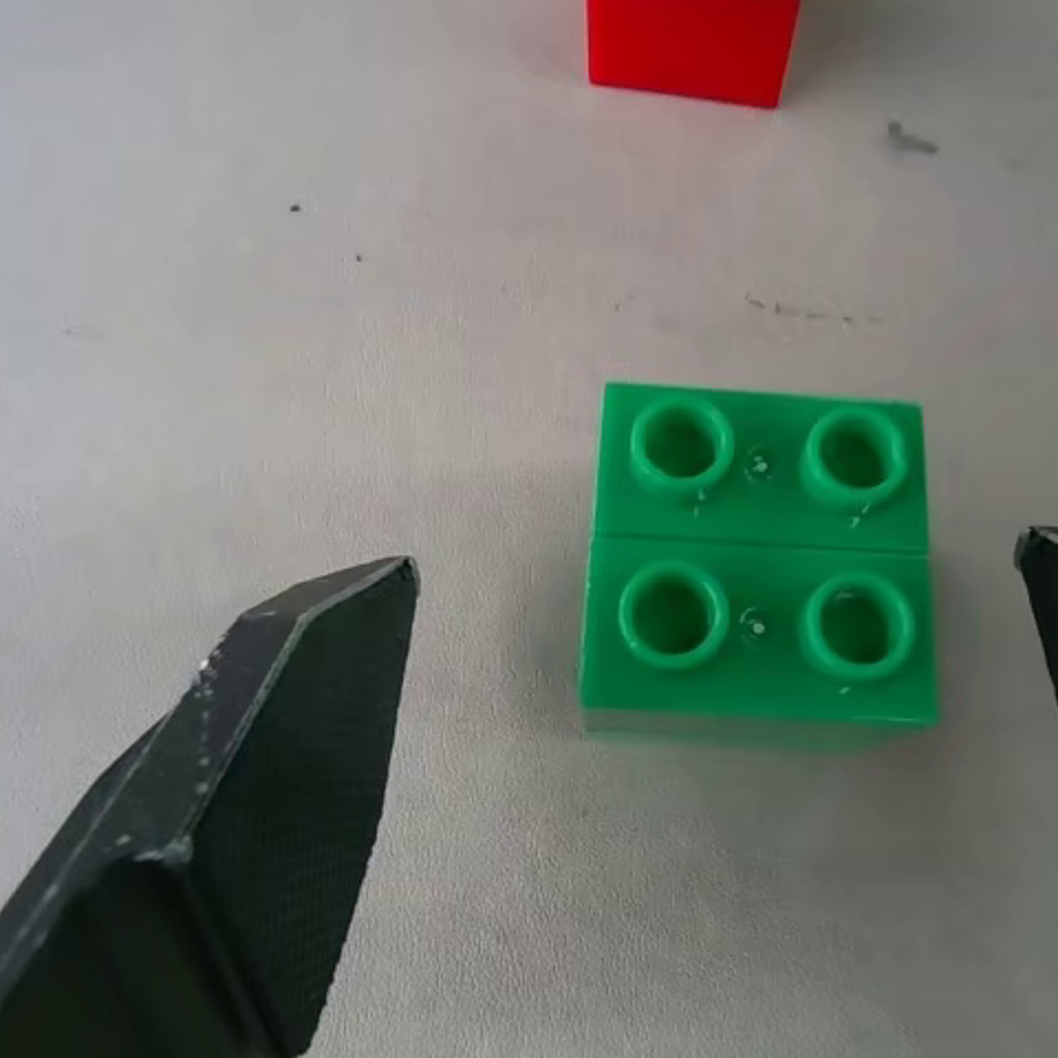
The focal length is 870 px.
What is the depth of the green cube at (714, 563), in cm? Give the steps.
Actual size ≈ 3.6 cm
Edge pixels: (592, 556), (928, 576)
Apparent size = √((928 − 592)² + (576 − 556)²) = 337 px
Depth = focal length × actual size ÷ apparent size = 870 × 3.6 ÷ 337 = 9.3 cm
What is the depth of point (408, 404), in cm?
12.8
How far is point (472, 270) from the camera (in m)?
0.14
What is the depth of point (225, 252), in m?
0.14
